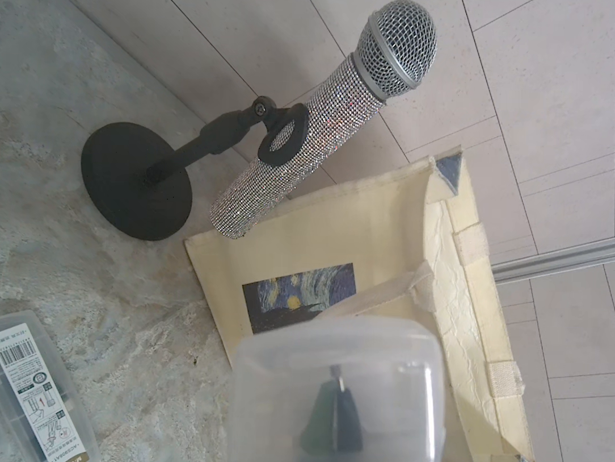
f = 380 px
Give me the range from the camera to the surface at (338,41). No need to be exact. 465 millimetres
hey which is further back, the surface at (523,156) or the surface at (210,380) The surface at (523,156)
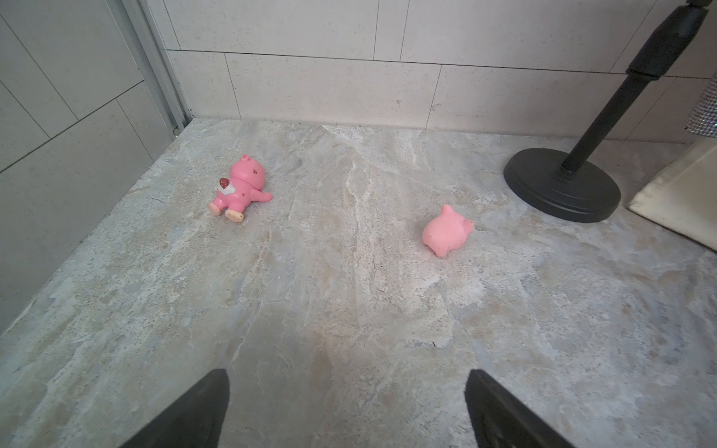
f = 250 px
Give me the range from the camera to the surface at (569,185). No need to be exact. 272 millimetres
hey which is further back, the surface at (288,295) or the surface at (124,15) The surface at (124,15)
